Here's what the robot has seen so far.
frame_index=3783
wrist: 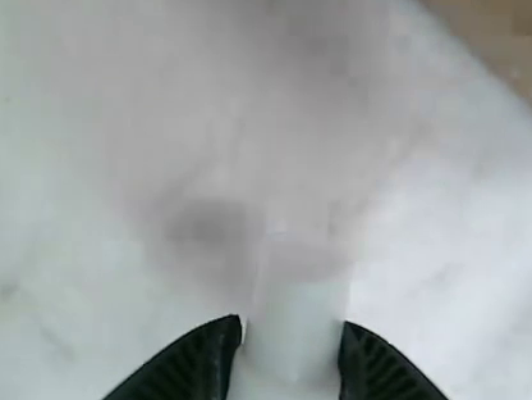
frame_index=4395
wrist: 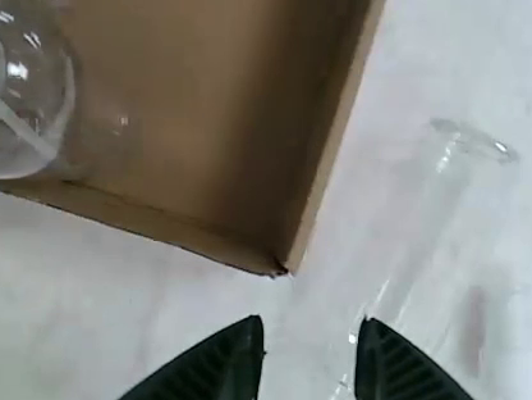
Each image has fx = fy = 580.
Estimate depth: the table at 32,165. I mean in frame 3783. I'd estimate 13.1 cm.
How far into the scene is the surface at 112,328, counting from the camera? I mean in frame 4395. About 22.0 cm from the camera.
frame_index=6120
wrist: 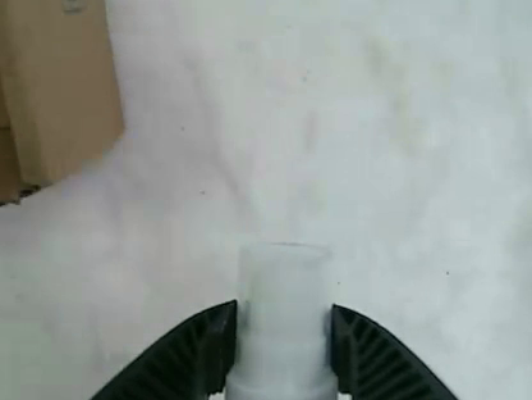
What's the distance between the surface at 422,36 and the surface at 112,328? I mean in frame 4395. Straight line: 16.3 cm.
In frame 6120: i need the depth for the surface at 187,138 Looks like 16.8 cm.
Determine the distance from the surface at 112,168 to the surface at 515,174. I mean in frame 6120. 11.7 cm or so.
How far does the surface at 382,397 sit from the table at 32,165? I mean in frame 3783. Best guess: 8.9 cm.
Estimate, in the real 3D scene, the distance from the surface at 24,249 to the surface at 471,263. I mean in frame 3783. Best guess: 10.5 cm.
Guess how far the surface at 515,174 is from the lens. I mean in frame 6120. Close to 16.1 cm.
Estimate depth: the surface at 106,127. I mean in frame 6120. 15.8 cm or so.
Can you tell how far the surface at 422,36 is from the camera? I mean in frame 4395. I'd say 22.6 cm.
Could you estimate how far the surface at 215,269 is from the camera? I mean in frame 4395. Estimated at 22.1 cm.
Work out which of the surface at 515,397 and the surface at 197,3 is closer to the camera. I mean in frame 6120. The surface at 197,3, by the look of it.
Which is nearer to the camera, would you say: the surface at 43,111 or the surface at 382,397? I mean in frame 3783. The surface at 382,397 is closer to the camera.
